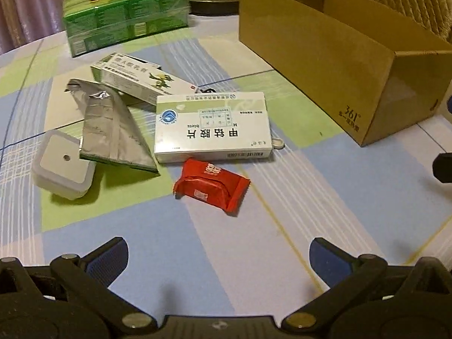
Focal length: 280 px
The way the red foil snack packet must go, vertically in the frame, to land at the open brown cardboard box at (x=344, y=56) is up.
Vertical direction in the photo, the white medicine box at (x=211, y=126) to the open brown cardboard box at (x=344, y=56): up.
To get the foil pouch at (x=111, y=132) to the position of the open brown cardboard box at (x=344, y=56), move it in camera terms 24.8 cm right, 9.2 cm up and 1.8 cm forward.
In this picture, the green wrapped pack is positioned, with respect to the open brown cardboard box at (x=344, y=56), to the left.
